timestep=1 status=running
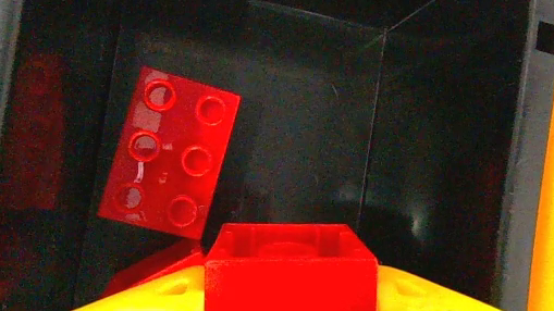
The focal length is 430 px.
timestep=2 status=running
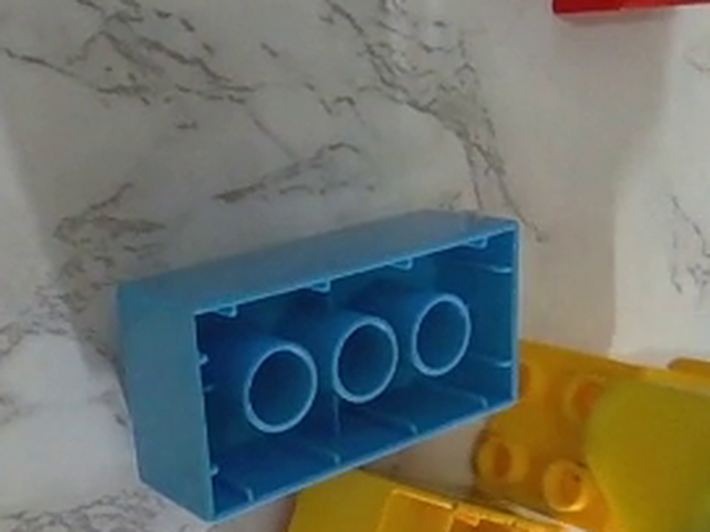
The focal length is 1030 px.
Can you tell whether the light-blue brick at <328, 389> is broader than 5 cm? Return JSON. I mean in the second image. {"result": false}
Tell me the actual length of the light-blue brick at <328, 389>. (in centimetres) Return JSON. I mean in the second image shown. {"result_cm": 6.5}
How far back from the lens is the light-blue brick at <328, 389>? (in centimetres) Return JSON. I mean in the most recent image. {"result_cm": 15.3}
